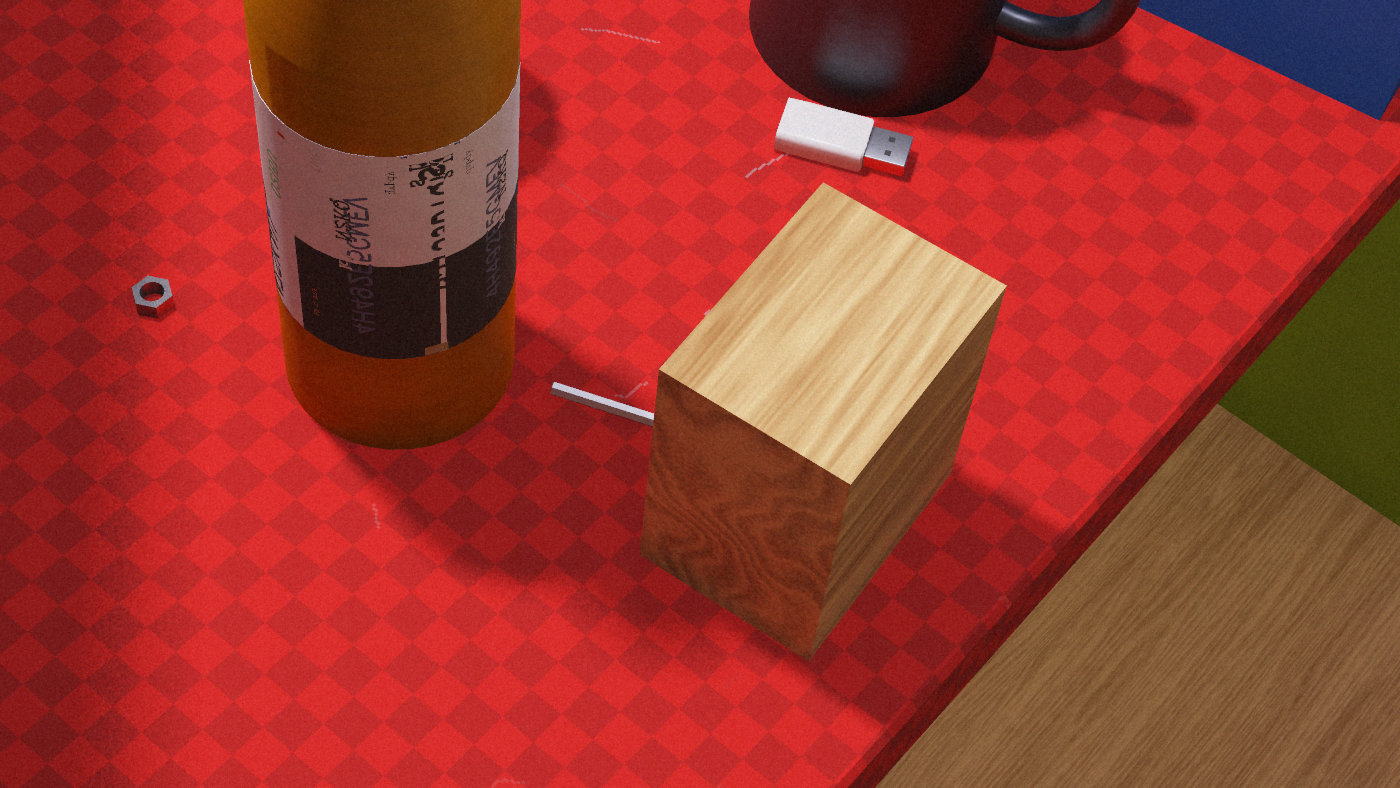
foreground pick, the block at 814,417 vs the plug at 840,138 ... The block
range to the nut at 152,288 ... 62.7 cm
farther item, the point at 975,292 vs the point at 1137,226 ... The point at 1137,226
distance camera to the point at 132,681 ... 56.3 cm
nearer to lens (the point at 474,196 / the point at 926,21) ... The point at 474,196
